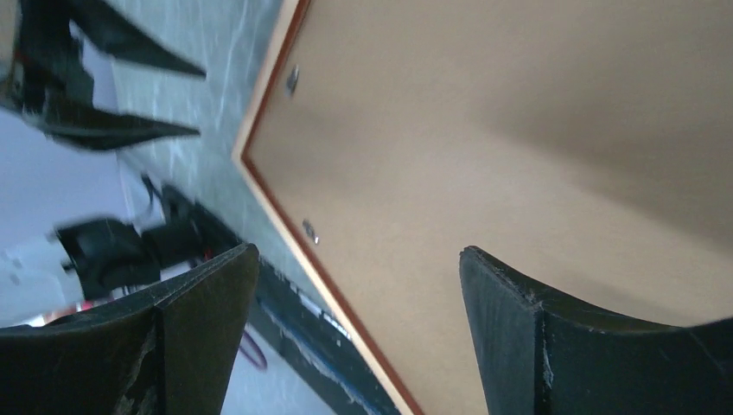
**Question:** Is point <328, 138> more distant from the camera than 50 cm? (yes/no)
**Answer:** No.

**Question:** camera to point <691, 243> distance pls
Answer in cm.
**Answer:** 16.3 cm from the camera.

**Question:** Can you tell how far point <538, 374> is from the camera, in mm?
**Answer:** It's roughly 78 mm from the lens.

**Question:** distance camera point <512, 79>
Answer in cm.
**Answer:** Point <512, 79> sits about 19.4 cm away.

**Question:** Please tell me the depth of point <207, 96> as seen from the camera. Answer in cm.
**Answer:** Depth: 40.5 cm.

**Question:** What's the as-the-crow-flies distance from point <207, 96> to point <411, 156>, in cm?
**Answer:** About 27.1 cm apart.

